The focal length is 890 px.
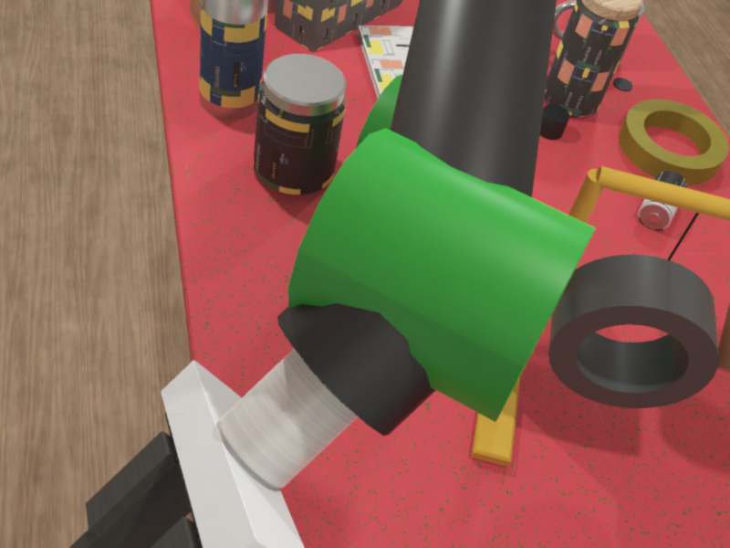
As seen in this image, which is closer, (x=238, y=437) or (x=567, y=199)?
(x=238, y=437)

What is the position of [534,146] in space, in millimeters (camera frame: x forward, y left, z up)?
(437, -83, 62)

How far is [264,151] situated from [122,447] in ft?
3.139

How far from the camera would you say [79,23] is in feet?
7.865

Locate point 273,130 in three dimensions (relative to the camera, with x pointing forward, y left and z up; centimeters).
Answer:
(80.3, 8.3, 12.9)

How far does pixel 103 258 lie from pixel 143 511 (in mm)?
1519

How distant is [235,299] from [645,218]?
0.424 metres

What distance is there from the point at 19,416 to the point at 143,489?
130.0 centimetres

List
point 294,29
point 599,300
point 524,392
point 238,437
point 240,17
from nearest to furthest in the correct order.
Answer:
point 238,437
point 599,300
point 524,392
point 240,17
point 294,29

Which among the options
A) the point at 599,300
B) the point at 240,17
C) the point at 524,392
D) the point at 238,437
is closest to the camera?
the point at 238,437

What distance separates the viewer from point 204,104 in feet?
3.010

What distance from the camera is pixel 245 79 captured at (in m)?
0.887

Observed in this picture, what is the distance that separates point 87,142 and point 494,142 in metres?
1.857

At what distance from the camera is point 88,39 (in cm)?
235.7

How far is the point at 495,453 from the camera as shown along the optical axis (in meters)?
0.694

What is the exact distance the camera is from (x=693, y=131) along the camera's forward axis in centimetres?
100.9

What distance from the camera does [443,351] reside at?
378 mm

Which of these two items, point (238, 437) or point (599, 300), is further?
point (599, 300)

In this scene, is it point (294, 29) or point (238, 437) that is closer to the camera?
point (238, 437)

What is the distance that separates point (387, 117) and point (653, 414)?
0.337 metres

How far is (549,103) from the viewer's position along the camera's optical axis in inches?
39.72

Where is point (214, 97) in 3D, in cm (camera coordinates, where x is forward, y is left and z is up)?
(90.1, 15.1, 17.8)

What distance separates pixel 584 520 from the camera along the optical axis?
2.238 feet
